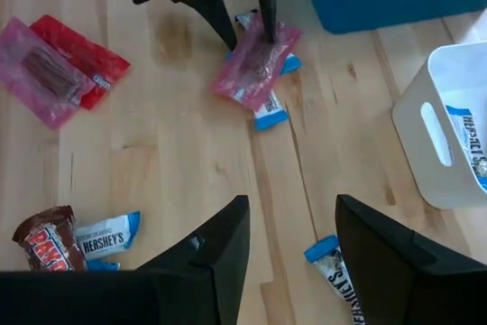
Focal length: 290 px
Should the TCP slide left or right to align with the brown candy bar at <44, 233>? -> Horizontally, the brown candy bar at <44, 233> is offset from the gripper to the left.
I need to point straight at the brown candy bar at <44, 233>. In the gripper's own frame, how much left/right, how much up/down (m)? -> To center the brown candy bar at <44, 233> on the tool axis, the gripper moves 0.182 meters to the left and 0.071 meters down.
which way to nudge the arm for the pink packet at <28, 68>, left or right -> The lateral correction needed for the pink packet at <28, 68> is to the left.
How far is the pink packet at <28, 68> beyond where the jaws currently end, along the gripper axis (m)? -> Moving straight along its axis, the tool tip reaches the level of the pink packet at <28, 68> after 0.201 meters.
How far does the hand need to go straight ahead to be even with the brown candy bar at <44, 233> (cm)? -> Only counting the approach direction, the brown candy bar at <44, 233> is forward of the fingertip plane by 8.9 centimeters.
